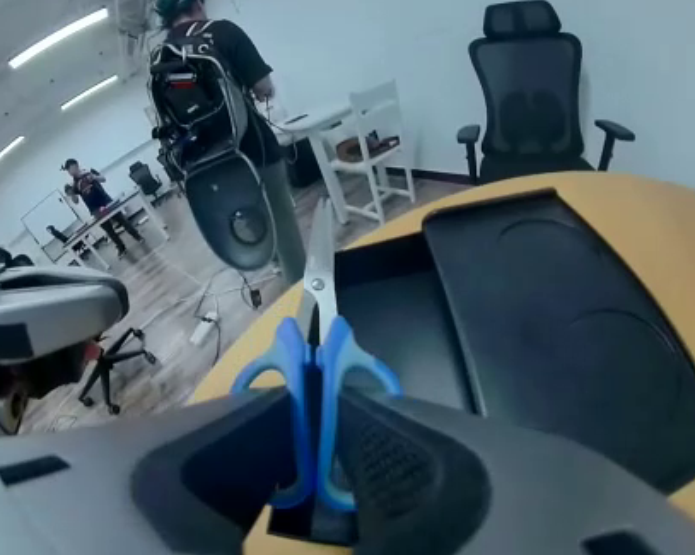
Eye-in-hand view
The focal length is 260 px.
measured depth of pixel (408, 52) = 139.3 centimeters
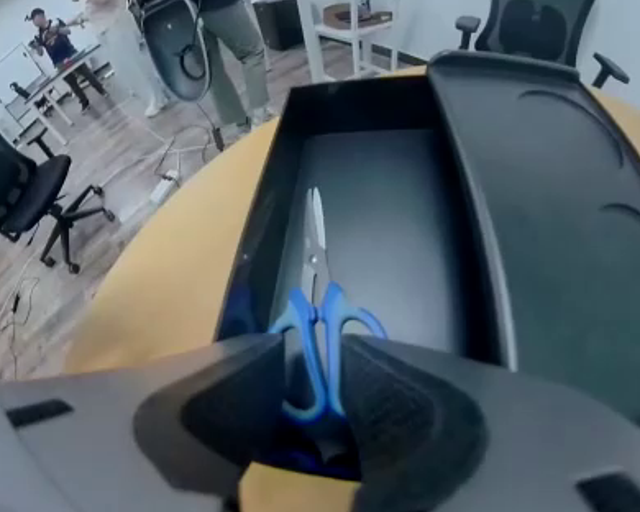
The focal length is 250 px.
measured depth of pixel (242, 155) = 22.1 centimeters
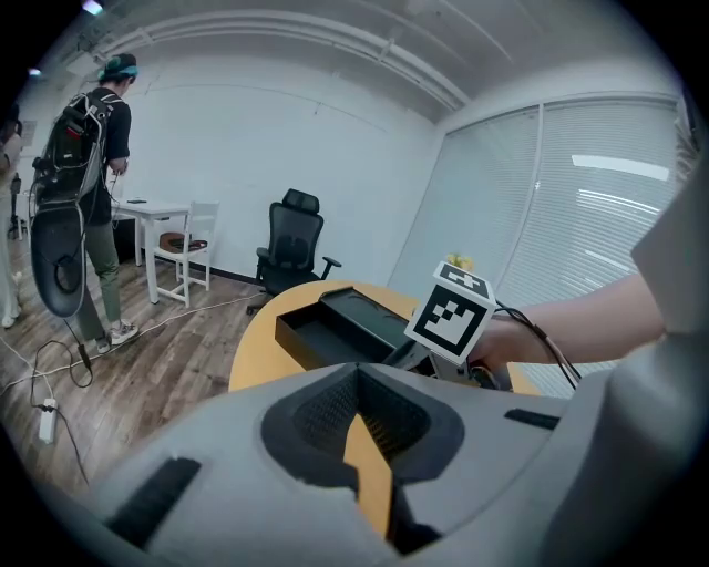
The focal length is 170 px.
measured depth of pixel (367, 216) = 177.4 centimeters
